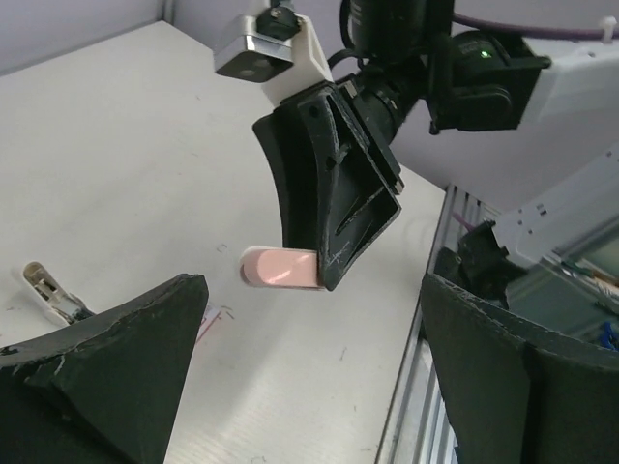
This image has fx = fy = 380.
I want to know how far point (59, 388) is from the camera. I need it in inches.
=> 2.6 in
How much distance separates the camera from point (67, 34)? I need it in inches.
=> 24.9 in
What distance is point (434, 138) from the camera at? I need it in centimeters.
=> 78.3 cm
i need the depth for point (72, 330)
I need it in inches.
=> 3.5 in
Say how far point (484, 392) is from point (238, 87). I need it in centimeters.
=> 75.8 cm
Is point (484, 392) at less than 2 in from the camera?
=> no
